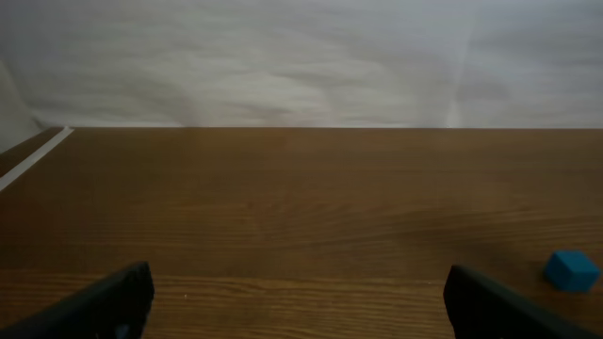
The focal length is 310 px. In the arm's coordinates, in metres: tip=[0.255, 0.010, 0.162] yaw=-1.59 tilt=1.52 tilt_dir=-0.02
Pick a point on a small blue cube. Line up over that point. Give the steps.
Small blue cube: at (572, 272)
Where the gripper would land: below the image
Error right in the image ≈ 0.242 m
Error up in the image ≈ 0.144 m
Image right, in the arm's axes = (cos(yaw), sin(yaw)) = (cos(-1.59), sin(-1.59)) = (-0.019, -1.000)
Image up, in the arm's axes = (-sin(yaw), cos(yaw)) = (1.000, -0.019)
Move = error right × image right + error up × image up = 0.242 × (-0.019, -1.000) + 0.144 × (1.000, -0.019) = (0.139, -0.245) m
Target = tip + move = (0.255, 0.010) + (0.139, -0.245) = (0.394, -0.235) m
Distance to move = √(0.139² + (-0.245)²) = 0.282 m
Lined up already (within 0.02 m)? 0.282 ≥ 0.02, so no
